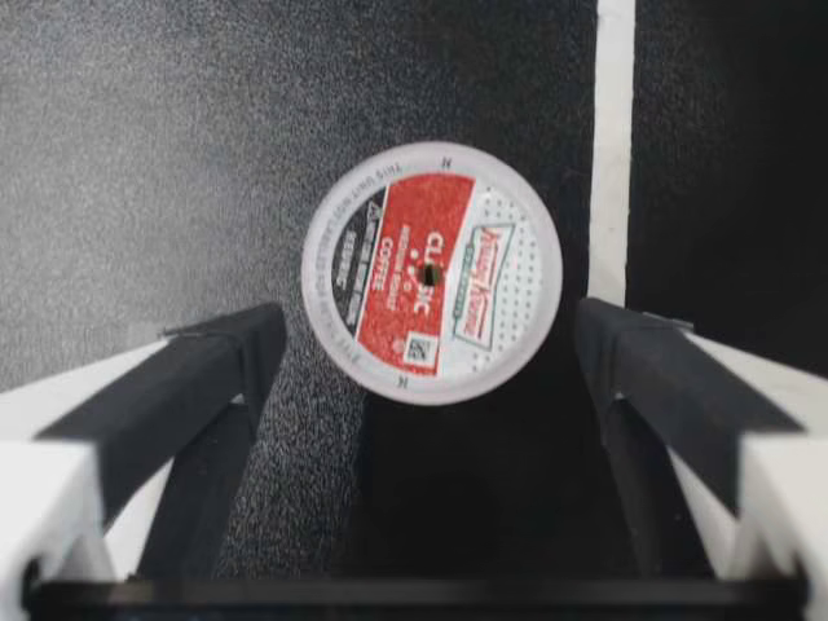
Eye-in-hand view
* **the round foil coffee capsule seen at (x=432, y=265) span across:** 52 mm
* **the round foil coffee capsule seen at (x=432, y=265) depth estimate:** 165 mm
